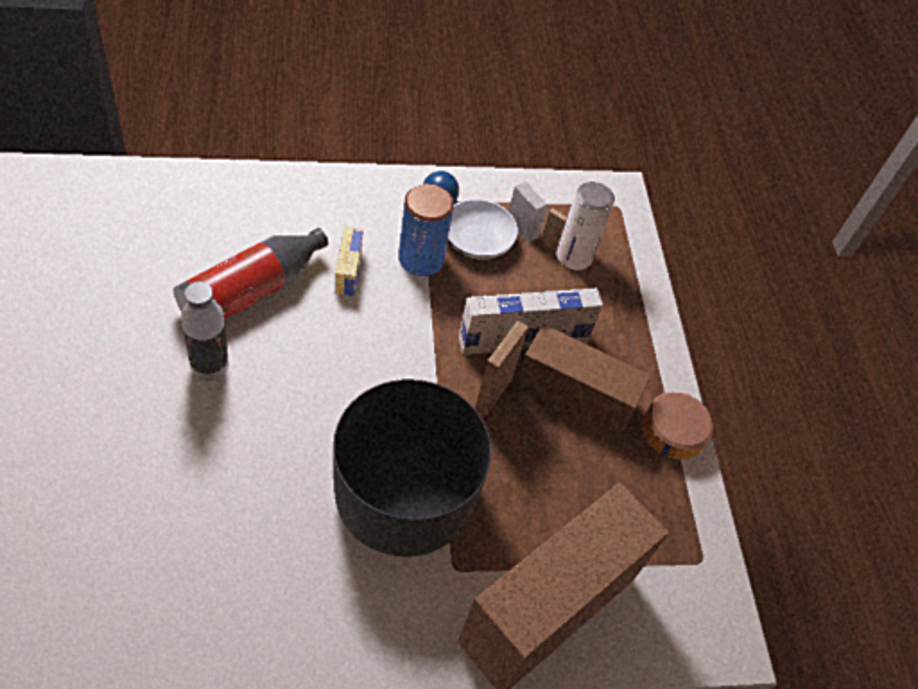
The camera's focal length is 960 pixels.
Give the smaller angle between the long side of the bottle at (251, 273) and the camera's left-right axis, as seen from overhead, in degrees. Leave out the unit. 41
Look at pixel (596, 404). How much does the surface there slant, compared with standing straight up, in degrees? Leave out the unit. 0
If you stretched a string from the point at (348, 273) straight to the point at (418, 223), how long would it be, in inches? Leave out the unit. 4.5
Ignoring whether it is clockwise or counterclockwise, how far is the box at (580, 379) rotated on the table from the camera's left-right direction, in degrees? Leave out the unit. 27
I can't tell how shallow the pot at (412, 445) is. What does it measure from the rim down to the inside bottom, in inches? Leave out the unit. 4.3
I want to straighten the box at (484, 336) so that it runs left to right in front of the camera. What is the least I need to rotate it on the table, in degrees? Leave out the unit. 11
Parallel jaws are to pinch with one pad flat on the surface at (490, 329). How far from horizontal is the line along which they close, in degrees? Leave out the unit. 0
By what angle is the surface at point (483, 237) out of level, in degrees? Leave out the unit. 1
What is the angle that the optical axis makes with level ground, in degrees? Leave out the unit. 54
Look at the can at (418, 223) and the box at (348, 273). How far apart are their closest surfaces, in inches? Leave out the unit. 2.0
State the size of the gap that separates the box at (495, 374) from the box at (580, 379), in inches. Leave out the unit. 0.3
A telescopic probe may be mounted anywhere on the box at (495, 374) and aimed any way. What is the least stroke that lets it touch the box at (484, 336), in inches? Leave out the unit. 1.4
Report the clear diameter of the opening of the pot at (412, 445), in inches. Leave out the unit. 6.8
